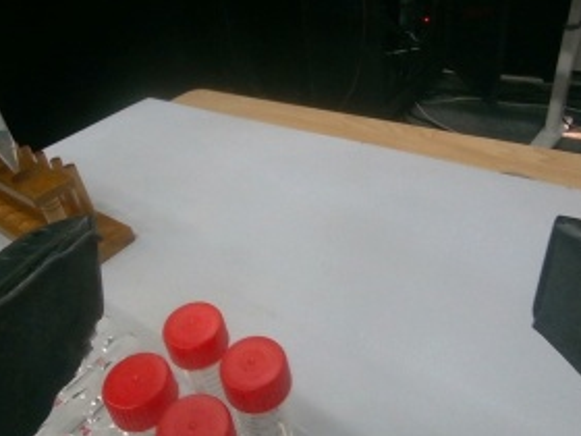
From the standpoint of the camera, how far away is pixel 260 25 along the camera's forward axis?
1.75 metres

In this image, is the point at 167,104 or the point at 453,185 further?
the point at 167,104

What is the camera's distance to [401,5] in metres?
1.88

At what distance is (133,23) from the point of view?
1332mm

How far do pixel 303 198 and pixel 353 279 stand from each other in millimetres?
118

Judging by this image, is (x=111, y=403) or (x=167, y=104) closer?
(x=111, y=403)

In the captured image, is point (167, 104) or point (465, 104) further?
point (465, 104)

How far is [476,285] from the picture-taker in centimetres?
31.5

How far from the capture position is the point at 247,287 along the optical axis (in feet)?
1.12

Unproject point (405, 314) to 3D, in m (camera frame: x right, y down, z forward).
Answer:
(0.076, 0.063, 0.302)

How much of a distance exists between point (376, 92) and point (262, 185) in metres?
1.37

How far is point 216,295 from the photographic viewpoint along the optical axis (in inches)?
13.30

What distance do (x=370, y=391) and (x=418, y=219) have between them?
0.547 ft

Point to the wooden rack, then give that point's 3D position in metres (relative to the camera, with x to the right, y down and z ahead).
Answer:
(28, 198), at (-0.195, -0.015, 0.326)

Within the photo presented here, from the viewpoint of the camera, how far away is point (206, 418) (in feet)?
0.40

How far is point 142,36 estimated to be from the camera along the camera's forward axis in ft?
4.51

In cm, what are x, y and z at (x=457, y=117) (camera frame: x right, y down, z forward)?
(69.0, -41.8, 188.5)

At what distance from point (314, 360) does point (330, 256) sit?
96 mm
